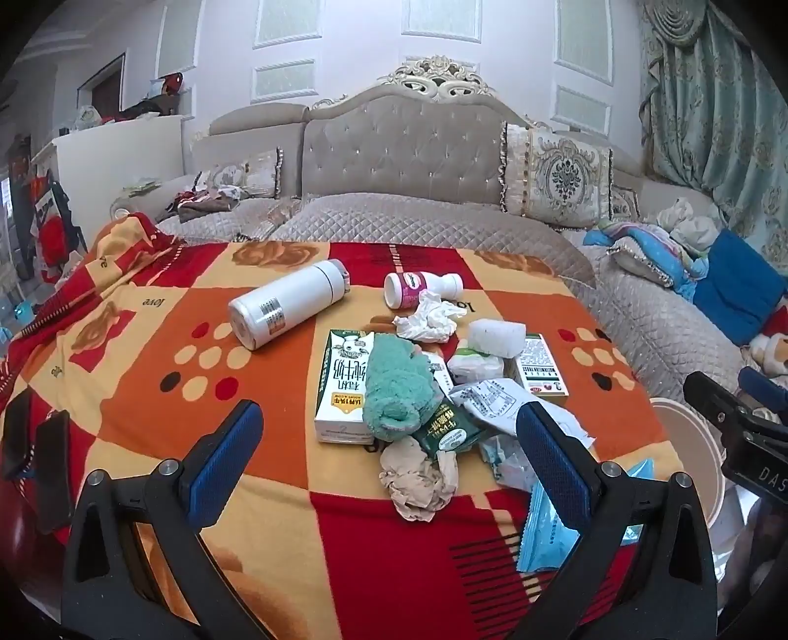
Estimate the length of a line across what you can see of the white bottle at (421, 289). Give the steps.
Actual span ≈ 11.3 cm
Opposite edges: (383, 291), (462, 287)
Span in pixels = √((462 − 383)² + (291 − 287)²) = 79 px
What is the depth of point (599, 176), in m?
1.220
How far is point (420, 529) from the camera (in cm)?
18.2
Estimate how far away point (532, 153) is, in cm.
121.5
